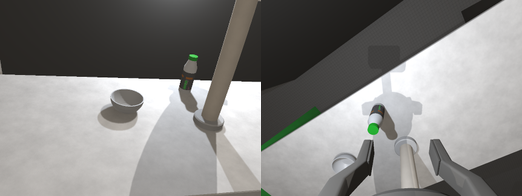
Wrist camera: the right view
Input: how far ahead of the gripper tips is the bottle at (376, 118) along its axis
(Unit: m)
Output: about 0.227 metres
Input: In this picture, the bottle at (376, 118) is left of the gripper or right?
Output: left
